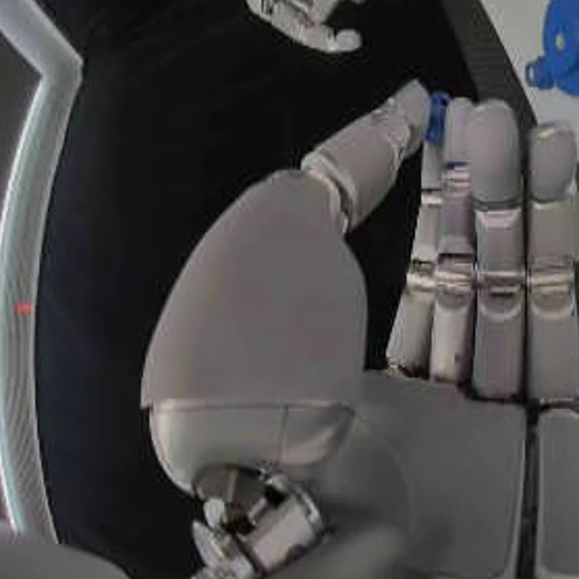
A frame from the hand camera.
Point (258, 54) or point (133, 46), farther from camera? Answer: point (133, 46)
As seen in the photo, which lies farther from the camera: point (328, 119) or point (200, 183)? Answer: point (200, 183)
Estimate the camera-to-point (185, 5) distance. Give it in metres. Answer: about 1.037 m
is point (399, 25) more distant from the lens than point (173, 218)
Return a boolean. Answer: false
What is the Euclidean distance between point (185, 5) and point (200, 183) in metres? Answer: about 0.841 m
